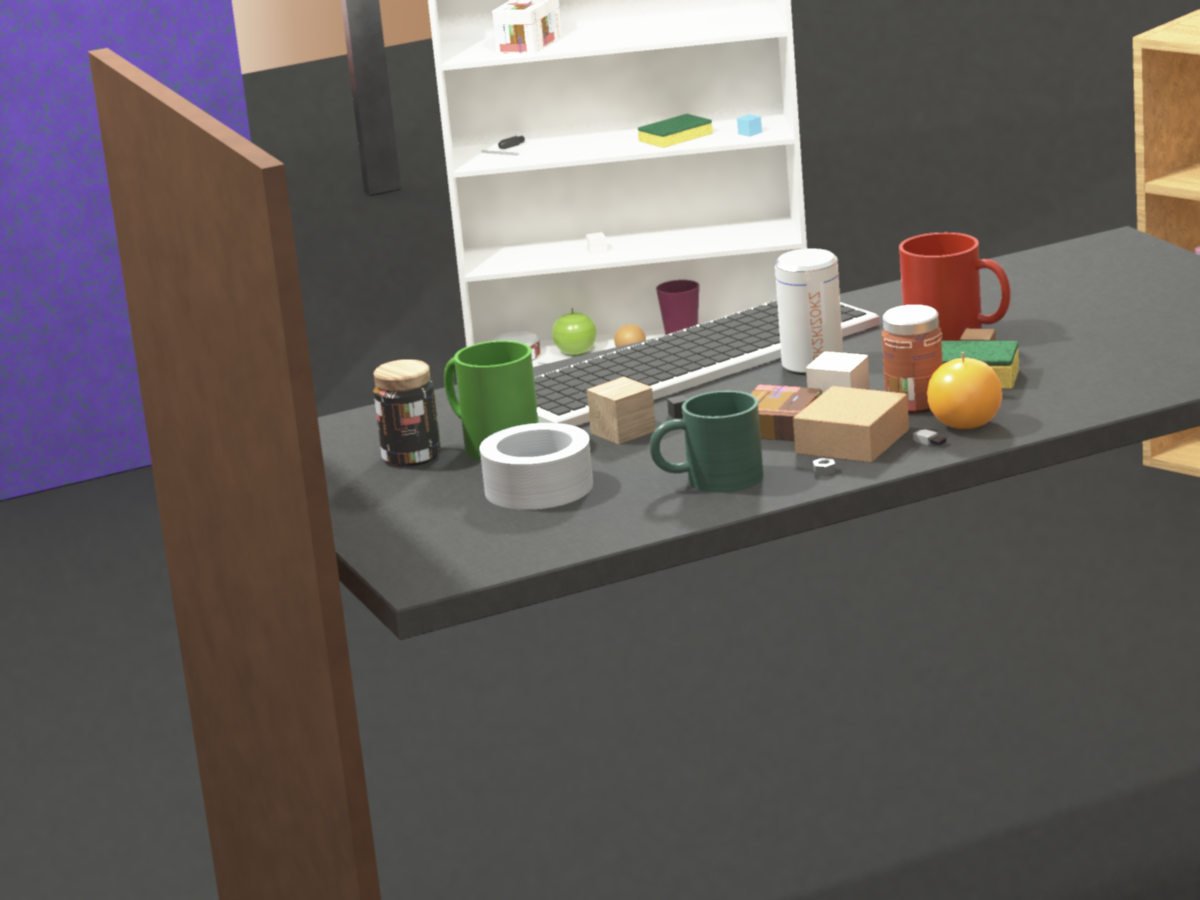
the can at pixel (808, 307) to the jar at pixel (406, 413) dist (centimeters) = 45
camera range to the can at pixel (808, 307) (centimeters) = 312
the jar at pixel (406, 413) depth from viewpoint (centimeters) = 298
